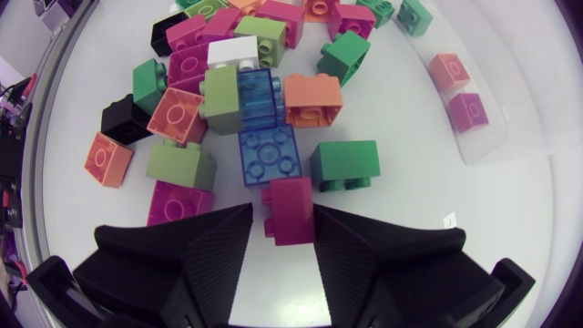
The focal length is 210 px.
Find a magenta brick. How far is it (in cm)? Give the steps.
Position in the image: (291, 211)
Endpoints: (270, 214), (313, 208)
Size in the image = √((313 − 270)² + (214 − 208)²) = 43 px
Real size ≈ 2.0 cm
Distance from the camera = focal length × real size ÷ size in the image = 210 × 2.0 ÷ 43 = 9.8 cm
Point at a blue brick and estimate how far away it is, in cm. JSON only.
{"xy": [266, 158], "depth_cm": 11.1}
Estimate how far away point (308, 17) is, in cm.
15.8
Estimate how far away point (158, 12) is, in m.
0.170
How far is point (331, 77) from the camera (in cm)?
11.0
